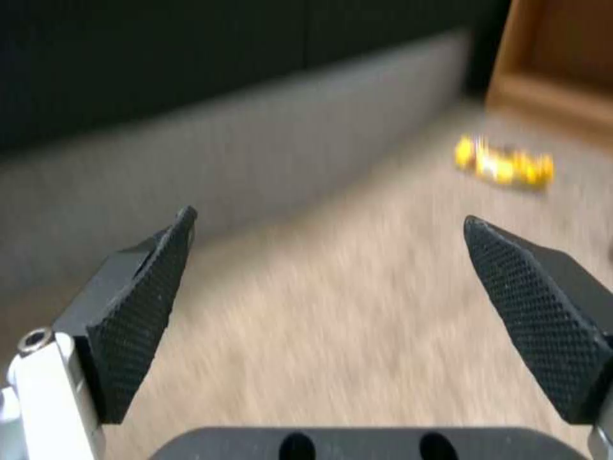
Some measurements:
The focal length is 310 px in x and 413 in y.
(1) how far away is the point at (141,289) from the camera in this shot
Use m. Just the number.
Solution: 0.087
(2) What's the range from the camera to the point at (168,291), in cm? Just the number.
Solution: 10.1
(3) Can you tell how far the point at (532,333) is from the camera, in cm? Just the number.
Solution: 8.7
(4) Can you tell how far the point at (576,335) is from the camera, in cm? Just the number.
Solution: 7.3
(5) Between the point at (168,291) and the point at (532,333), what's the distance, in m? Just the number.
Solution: 0.110
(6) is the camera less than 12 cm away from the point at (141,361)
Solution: Yes
